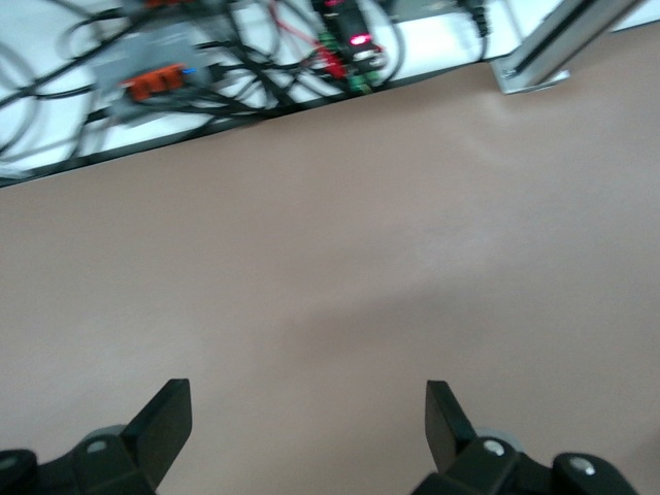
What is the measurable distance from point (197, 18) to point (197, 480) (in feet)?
1.39

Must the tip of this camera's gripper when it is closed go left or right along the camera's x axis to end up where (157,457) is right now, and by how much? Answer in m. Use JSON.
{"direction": "left", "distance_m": 0.044}

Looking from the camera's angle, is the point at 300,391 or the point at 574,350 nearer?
the point at 300,391

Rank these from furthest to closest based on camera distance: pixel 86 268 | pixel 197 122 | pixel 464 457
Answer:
1. pixel 197 122
2. pixel 86 268
3. pixel 464 457

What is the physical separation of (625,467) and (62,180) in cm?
60.1

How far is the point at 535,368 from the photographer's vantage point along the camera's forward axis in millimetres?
394

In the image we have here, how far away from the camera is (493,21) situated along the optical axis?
440 mm

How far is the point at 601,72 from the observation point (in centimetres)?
45.5

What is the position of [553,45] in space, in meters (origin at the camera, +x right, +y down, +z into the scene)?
(0.199, -0.187, 0.359)

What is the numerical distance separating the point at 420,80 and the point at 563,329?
29.7 centimetres

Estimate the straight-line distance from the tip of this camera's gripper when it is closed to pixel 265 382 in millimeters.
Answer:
206

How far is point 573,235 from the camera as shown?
42.0 centimetres

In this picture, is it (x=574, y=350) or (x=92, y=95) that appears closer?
(x=92, y=95)

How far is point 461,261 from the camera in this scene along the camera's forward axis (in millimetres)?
399

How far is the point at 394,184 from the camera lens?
400 millimetres

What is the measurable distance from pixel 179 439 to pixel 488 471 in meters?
0.10

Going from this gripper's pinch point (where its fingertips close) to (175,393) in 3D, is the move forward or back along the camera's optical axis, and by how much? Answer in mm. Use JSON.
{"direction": "back", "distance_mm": 28}

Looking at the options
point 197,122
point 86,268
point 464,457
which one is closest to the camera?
point 464,457

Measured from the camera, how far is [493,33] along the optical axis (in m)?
0.44

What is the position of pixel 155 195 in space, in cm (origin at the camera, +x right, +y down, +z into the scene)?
(-16.4, -5.2, 36.6)

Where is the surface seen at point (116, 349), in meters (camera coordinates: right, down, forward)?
(-0.188, 0.084, 0.343)

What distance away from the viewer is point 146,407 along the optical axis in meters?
0.12

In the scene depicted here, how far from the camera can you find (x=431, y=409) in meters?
0.14

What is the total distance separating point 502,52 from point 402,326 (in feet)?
1.05

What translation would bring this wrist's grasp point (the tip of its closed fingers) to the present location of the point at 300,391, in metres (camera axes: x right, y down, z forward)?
(-0.019, 0.063, 0.195)

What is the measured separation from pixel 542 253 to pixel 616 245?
88 millimetres

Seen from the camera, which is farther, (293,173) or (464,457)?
(293,173)
